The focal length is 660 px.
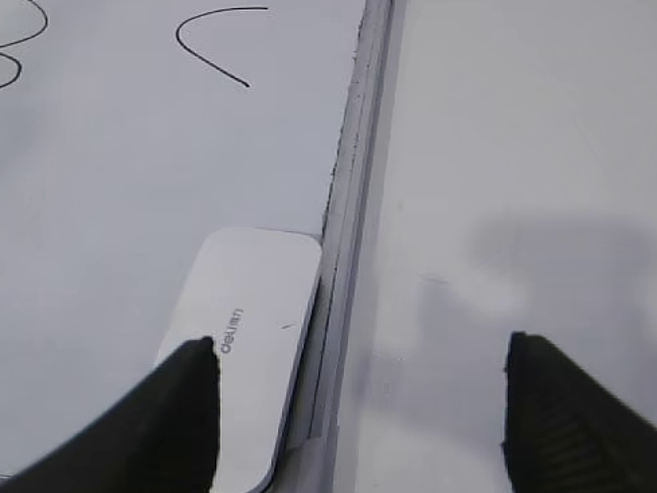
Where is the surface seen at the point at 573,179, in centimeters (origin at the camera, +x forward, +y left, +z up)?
(39.9, -15.1, 4.1)

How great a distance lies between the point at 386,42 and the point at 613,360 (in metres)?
0.28

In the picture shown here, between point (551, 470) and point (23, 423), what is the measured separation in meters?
0.29

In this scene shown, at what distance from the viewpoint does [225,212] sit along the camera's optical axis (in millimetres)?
387

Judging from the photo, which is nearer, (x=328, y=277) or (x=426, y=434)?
(x=426, y=434)

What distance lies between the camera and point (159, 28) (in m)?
0.49

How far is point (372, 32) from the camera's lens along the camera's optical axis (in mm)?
475

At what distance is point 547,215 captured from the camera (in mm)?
385

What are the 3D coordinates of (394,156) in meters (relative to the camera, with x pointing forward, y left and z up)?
(0.418, -0.042, 0.058)

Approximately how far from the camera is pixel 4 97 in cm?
45.5

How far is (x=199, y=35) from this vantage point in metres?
0.48

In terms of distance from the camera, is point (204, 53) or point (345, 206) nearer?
point (345, 206)

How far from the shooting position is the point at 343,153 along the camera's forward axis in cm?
40.9

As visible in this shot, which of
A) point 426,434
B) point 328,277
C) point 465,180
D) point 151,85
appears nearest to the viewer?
point 426,434

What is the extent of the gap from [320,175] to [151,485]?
1.059 feet

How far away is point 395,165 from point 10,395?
245 millimetres

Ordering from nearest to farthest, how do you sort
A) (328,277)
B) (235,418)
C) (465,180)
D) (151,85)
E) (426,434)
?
(235,418), (426,434), (328,277), (465,180), (151,85)

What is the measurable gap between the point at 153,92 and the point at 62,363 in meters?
0.20

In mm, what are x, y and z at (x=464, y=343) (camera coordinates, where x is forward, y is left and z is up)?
(342, -71, -51)

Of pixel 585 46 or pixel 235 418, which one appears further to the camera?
pixel 585 46

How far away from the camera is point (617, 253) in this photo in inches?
14.46

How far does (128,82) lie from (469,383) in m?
0.30

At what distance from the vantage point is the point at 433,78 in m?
0.46
